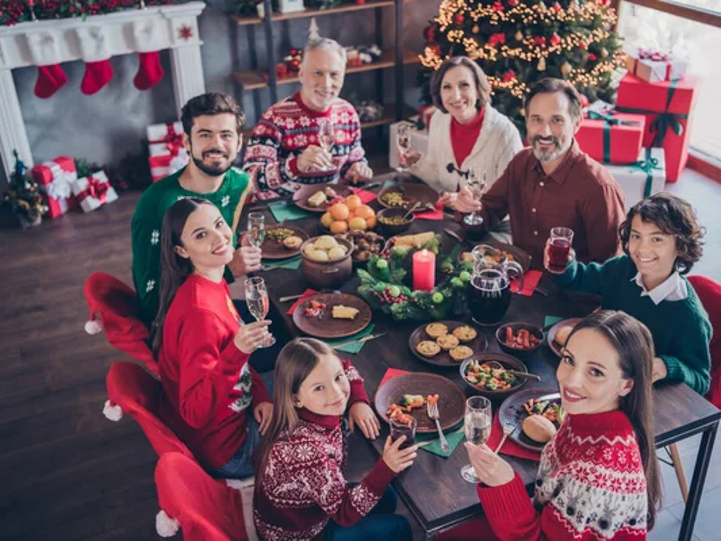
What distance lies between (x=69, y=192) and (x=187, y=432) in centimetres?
341

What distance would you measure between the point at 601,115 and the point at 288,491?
3825mm

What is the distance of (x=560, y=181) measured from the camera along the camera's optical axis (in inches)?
114

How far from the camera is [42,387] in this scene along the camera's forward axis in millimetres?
3640

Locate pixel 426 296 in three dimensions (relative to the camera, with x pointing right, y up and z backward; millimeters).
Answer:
(209, -83, -2490)

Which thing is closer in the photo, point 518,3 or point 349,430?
point 349,430

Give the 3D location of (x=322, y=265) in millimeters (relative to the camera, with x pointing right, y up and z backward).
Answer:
(-127, 16, -2658)

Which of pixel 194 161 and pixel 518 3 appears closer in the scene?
pixel 194 161

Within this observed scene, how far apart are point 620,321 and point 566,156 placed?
1.33 meters

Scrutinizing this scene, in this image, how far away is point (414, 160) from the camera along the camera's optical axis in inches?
123

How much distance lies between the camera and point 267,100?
5.85 m

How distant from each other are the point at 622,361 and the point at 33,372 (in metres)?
2.97

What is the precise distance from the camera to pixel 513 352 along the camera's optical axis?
2.28 metres

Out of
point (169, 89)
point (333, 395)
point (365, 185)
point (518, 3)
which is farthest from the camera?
point (169, 89)

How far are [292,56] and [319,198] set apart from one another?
257 centimetres

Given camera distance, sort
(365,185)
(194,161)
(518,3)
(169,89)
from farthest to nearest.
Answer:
(169,89), (518,3), (365,185), (194,161)

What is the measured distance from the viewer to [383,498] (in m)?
2.34

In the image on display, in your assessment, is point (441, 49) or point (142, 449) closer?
point (142, 449)

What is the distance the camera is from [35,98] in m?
5.23

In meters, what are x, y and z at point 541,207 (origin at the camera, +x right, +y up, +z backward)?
(0.69, 0.24, -2.98)

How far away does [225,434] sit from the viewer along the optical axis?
231cm

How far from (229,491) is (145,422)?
0.30 meters

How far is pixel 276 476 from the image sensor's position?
6.34 feet
